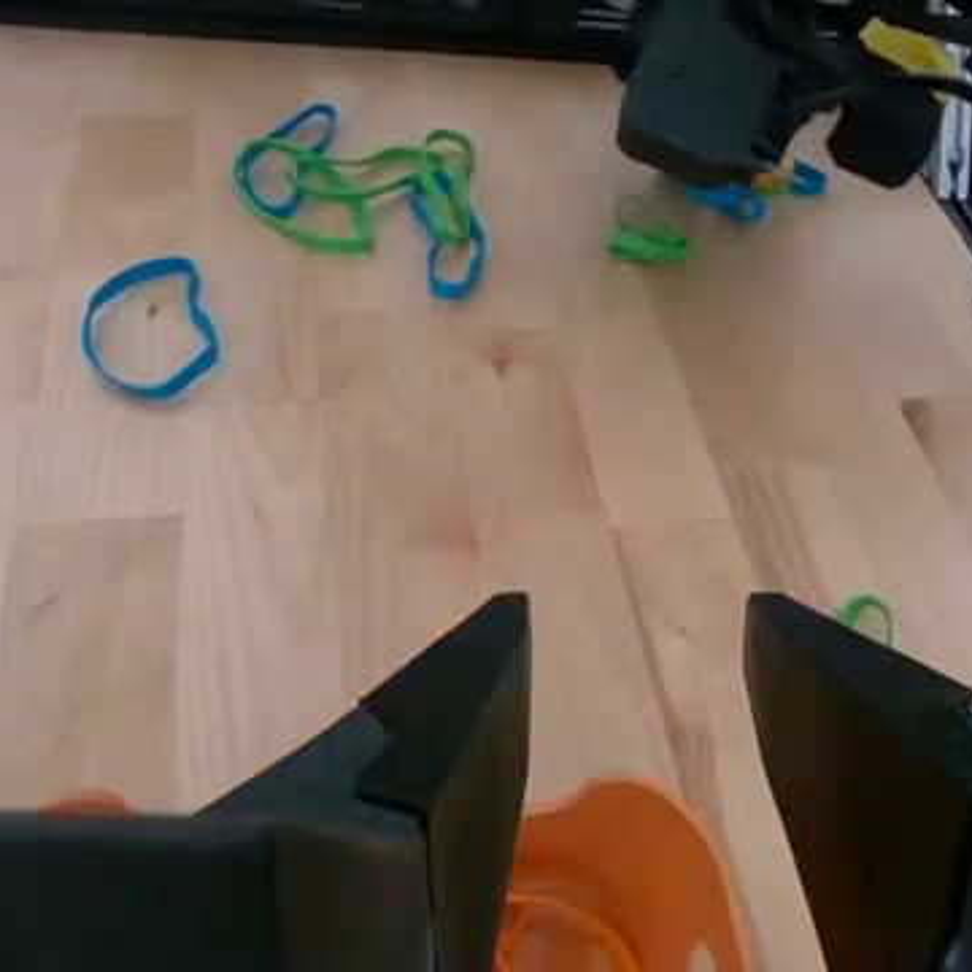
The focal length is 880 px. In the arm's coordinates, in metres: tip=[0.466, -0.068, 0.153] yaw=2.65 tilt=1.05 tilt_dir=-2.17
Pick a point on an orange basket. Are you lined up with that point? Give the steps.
Orange basket: pixel (598, 878)
Spot straight below the gripper: (498, 938)
Offset right in the image ≈ 0.022 m
Offset up in the image ≈ 0.010 m
Image right, in the arm's axes = (cos(yaw), sin(yaw)) = (cos(2.65), sin(2.65)) = (-0.882, 0.472)
Image up, in the arm's axes = (-sin(yaw), cos(yaw)) = (-0.472, -0.882)
Move = offset right × image right + offset up × image up = 0.022 × (-0.882, 0.472) + 0.010 × (-0.472, -0.882) = (-0.024, 0.002) m
New position = tip + move = (0.466, -0.068) + (-0.024, 0.002) = (0.442, -0.066) m
Length of the move = √((-0.024)² + 0.002²) = 0.024 m
Lined up (within 0.02 m)? 0.024 ≥ 0.02, so no
